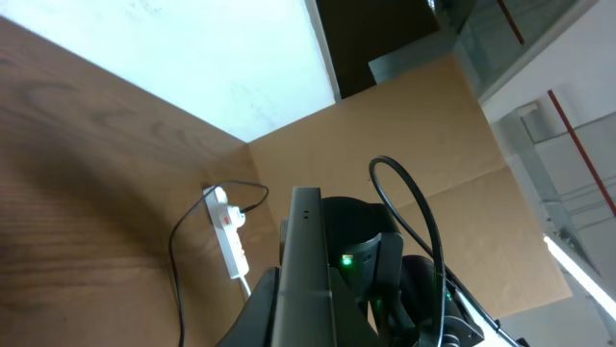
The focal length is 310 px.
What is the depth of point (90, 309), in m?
0.34
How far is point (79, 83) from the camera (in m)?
0.46
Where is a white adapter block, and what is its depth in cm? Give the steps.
Position in the image: (227, 217)
Edge pixels: (217, 187), (246, 273)
Apparent size = √((246 − 217)² + (273 − 187)²) = 91 px
Real size ≈ 20.1 cm
Distance from the camera = focal length × real size / apparent size = 310 × 20.1 / 91 = 68.5 cm
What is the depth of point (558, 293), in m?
0.88
